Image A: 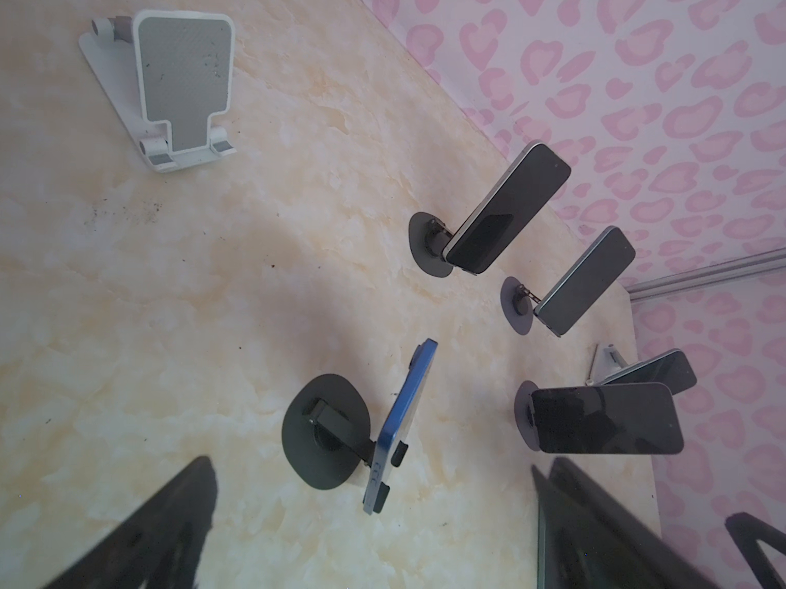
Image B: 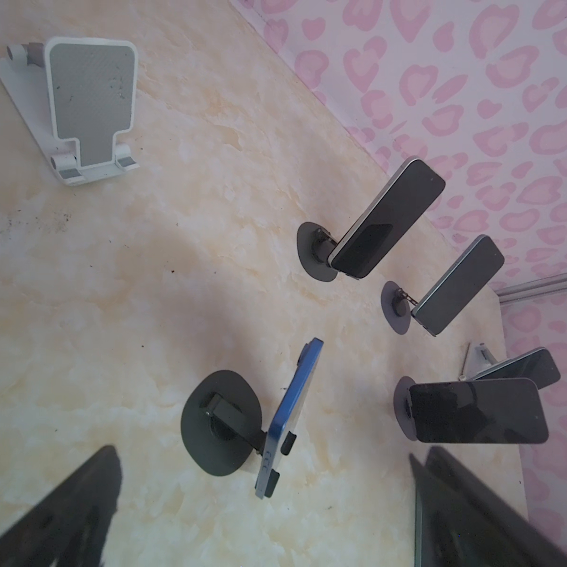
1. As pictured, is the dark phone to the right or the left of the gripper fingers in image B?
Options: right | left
right
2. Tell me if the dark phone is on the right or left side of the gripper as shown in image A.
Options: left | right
right
